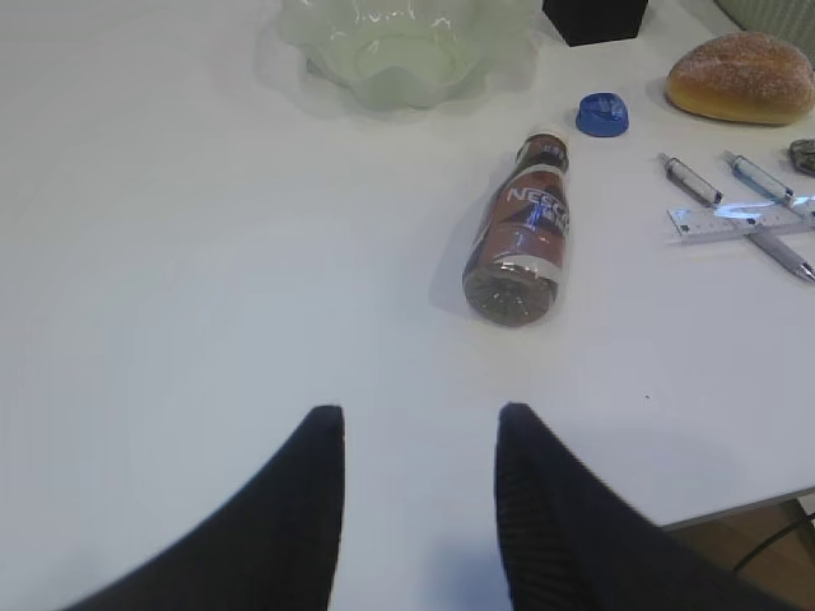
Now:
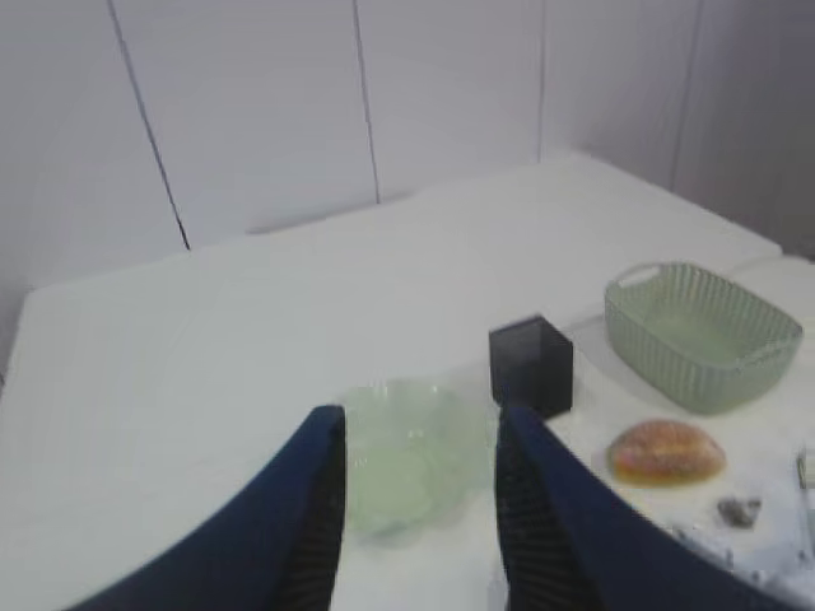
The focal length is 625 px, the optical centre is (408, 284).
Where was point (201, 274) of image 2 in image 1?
out of view
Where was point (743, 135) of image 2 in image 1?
out of view
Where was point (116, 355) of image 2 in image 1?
out of view
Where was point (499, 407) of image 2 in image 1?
[548, 23]
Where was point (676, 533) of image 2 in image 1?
[731, 160]
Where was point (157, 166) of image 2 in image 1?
out of view
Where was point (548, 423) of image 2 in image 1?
[604, 45]
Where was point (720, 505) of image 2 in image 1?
[792, 149]
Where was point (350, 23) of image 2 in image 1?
out of view
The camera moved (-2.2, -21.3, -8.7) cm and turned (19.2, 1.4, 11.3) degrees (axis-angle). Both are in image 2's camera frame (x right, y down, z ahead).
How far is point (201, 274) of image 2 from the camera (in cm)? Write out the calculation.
In image 1: out of view, so can't triangulate
Depth by eye ≈ 113.1 cm
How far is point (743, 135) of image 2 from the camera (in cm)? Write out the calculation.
In image 1: out of view, so can't triangulate
Depth by eye ≈ 160.6 cm
